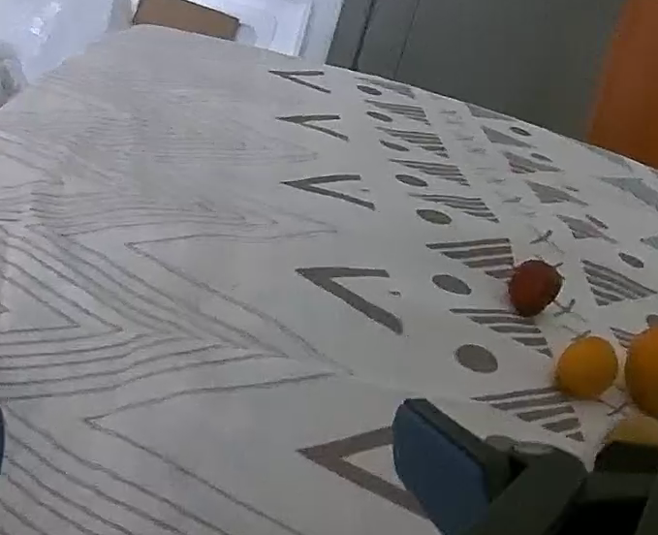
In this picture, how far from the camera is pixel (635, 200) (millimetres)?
494 mm
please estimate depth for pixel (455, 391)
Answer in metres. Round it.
0.26 m
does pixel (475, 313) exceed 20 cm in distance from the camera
Yes
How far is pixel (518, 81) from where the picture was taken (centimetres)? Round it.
177 cm
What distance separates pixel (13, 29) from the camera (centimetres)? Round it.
149 cm
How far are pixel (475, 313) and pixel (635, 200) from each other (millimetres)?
262 mm
